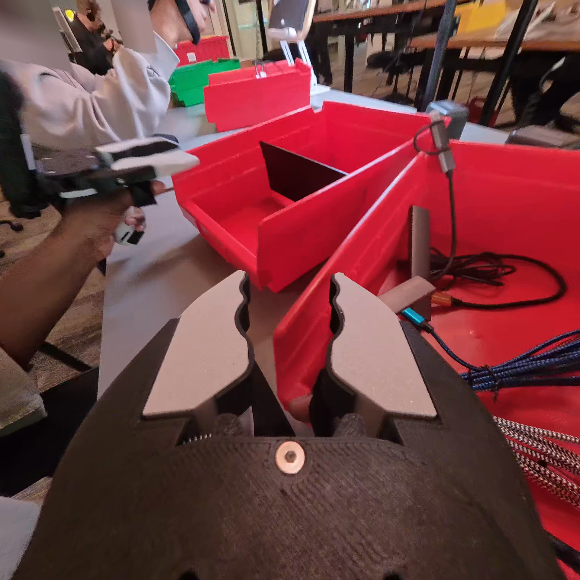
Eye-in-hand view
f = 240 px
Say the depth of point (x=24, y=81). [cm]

approximately 48.2 cm

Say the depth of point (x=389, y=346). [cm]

approximately 8.1 cm

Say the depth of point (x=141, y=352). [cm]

approximately 7.8 cm

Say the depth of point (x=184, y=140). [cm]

approximately 67.7 cm

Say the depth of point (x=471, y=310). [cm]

approximately 23.5 cm

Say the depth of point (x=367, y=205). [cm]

approximately 27.6 cm

